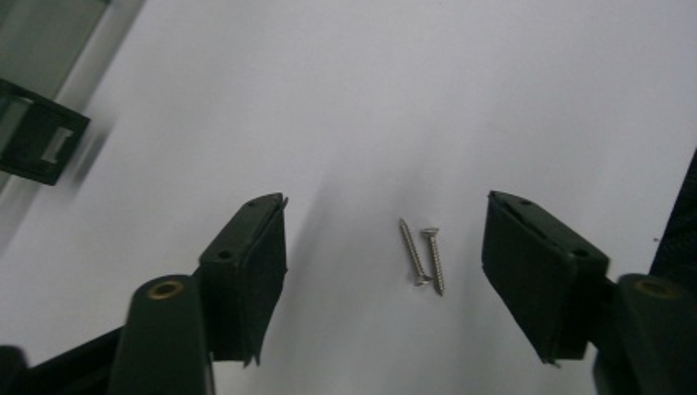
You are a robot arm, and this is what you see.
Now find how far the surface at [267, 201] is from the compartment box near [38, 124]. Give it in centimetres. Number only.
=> 9
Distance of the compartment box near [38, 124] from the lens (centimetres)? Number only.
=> 12
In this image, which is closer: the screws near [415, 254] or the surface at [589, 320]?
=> surface at [589, 320]
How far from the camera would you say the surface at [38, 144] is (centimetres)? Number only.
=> 12
